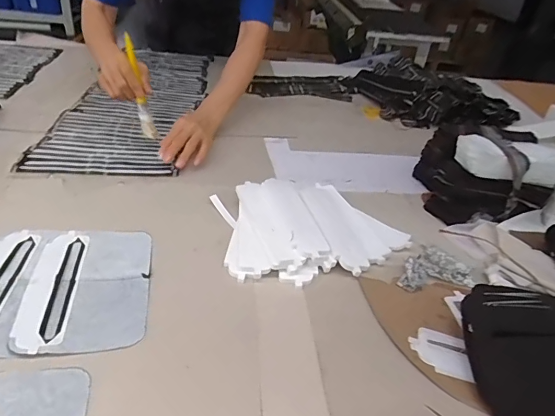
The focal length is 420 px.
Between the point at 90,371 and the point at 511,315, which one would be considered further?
the point at 511,315

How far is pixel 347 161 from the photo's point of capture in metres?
0.794

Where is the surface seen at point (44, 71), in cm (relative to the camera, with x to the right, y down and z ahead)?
(-59.9, -34.9, 107.6)

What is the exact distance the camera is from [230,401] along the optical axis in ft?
1.261

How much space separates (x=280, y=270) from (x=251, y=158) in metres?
0.340

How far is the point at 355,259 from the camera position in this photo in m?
0.550

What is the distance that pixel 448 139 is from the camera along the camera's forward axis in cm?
70.3

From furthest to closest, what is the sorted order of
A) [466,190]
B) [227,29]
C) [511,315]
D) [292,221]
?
[227,29], [466,190], [292,221], [511,315]

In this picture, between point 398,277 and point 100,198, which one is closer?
point 398,277

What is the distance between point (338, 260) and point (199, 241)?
0.622 ft

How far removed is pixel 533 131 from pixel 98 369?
28.95 inches

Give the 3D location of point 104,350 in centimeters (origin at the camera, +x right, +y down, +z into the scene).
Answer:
(-17.3, 14.2, 41.8)

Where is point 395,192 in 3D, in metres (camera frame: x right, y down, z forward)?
(0.213, -0.028, 0.753)

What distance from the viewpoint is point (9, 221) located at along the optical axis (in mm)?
571

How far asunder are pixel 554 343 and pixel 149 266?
17.95 inches

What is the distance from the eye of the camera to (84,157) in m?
0.748

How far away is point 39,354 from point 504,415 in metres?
0.448

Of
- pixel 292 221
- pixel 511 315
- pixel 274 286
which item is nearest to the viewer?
pixel 511 315

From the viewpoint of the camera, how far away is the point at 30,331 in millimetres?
426

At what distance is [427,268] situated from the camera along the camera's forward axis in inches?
21.96

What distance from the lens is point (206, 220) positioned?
0.621 meters

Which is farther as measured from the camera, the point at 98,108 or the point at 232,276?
the point at 98,108

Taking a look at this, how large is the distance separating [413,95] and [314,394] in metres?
0.819
